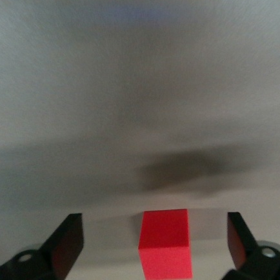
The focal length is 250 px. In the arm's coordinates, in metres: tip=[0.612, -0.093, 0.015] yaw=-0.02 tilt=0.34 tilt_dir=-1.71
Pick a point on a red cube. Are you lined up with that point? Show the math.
Red cube: at (165, 242)
Spot straight below the gripper: (158, 189)
Error right in the image ≈ 0.005 m
Error up in the image ≈ -0.024 m
Image right, in the arm's axes = (cos(yaw), sin(yaw)) = (cos(-0.02), sin(-0.02)) = (1.000, -0.020)
Image up, in the arm's axes = (-sin(yaw), cos(yaw)) = (0.020, 1.000)
Move = error right × image right + error up × image up = 0.005 × (1.000, -0.020) + (-0.024) × (0.020, 1.000) = (0.005, -0.024) m
New position = tip + move = (0.612, -0.093) + (0.005, -0.024) = (0.617, -0.117) m
Distance to move = √(0.005² + (-0.024)²) = 0.025 m
Lined up (within 0.02 m)? 0.025 ≥ 0.02, so no
